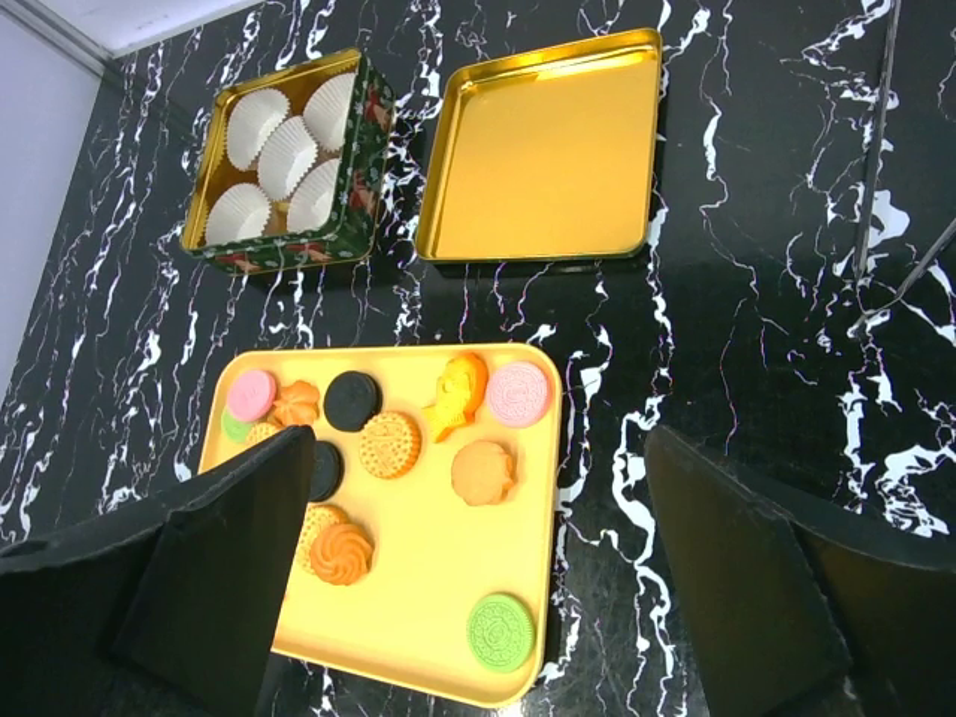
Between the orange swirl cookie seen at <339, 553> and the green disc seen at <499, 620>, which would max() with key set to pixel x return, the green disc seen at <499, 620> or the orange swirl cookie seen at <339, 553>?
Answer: the green disc
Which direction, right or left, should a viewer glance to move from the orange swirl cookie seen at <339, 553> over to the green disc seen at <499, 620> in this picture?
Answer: right
